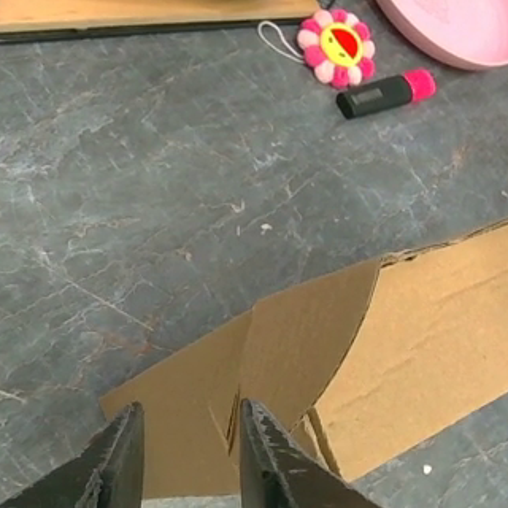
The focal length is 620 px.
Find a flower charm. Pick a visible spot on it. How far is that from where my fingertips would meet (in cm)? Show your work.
Where the fingertips would meet: at (191, 416), depth ≈ 14.9 cm
Flower charm: at (335, 42), depth ≈ 51.4 cm
Forward = object depth - fingertip depth = 51.4 - 14.9 = 36.5 cm
Right of the fingertips ≈ 11.6 cm
Down from the fingertips ≈ -26.5 cm
Total distance = sqrt(forward^2 + right^2 + down^2) = sqrt(36.5^2 + 11.6^2 + (-26.5)^2) = 46.6 cm
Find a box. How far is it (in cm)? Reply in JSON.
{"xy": [370, 356], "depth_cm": 20.3}
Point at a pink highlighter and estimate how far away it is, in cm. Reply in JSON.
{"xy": [405, 89], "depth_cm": 53.1}
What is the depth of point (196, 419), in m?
0.246
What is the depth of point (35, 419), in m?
0.339
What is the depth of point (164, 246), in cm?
40.5
